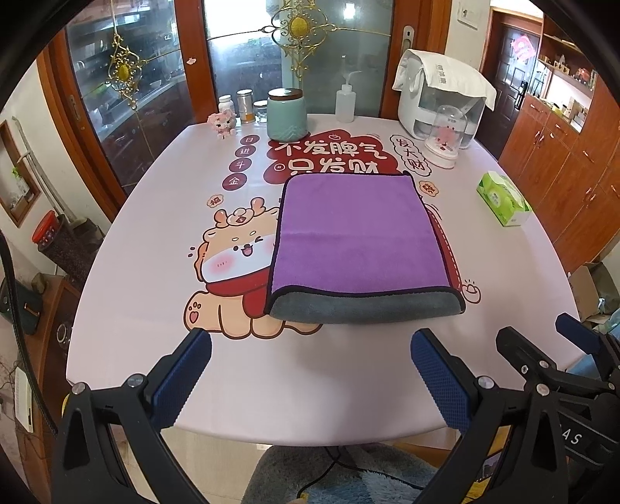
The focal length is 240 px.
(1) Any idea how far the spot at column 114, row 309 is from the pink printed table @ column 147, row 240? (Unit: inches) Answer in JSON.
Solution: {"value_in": 6.1}
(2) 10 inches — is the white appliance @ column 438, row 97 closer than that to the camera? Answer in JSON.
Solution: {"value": false}
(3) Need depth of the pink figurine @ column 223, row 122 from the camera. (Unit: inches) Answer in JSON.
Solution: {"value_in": 22.7}
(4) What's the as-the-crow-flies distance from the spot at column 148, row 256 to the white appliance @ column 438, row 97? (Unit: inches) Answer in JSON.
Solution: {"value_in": 33.2}
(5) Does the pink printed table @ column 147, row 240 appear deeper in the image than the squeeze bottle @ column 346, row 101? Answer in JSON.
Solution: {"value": false}
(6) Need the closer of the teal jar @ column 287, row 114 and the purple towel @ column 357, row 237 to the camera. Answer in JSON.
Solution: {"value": "purple towel"}
